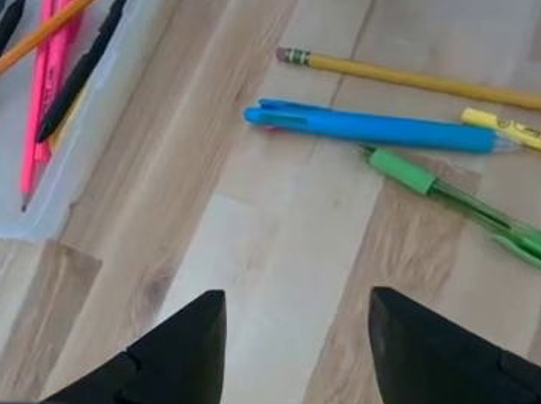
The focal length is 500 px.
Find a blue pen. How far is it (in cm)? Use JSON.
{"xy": [310, 120], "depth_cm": 27.5}
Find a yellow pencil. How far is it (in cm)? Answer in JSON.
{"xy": [485, 92], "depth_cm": 26.9}
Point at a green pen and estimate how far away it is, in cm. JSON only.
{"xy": [538, 250], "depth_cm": 23.8}
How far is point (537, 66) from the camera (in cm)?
27.2
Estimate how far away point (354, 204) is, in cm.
26.8
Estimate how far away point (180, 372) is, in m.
0.069
